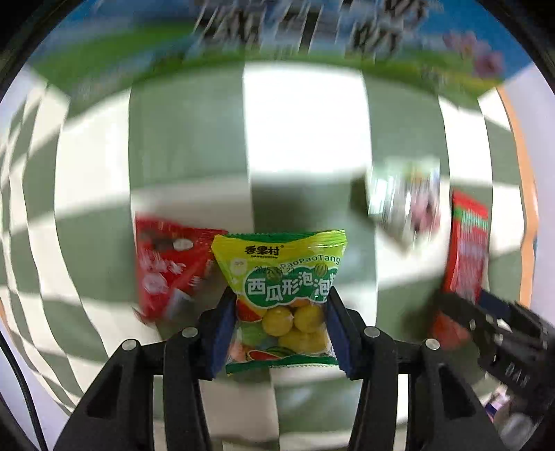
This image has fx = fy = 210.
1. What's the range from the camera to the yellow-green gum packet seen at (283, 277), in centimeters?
9.4 cm
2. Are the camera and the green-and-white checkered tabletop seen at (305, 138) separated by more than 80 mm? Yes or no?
yes
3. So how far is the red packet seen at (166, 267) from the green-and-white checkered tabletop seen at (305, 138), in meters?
0.108 m
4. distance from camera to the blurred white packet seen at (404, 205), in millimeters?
116 mm
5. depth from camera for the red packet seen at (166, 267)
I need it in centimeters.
10.9 cm
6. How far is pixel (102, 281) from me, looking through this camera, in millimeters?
110 mm
